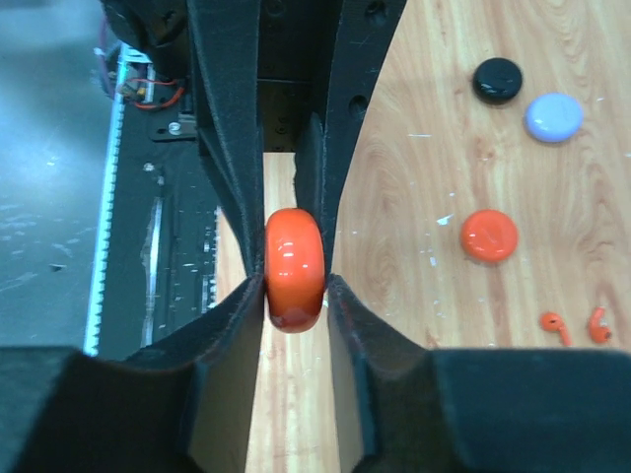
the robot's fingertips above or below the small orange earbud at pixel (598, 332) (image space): above
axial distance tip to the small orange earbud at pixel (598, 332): 6 cm
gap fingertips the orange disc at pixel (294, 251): 2 cm
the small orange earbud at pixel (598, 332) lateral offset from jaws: 25 cm right
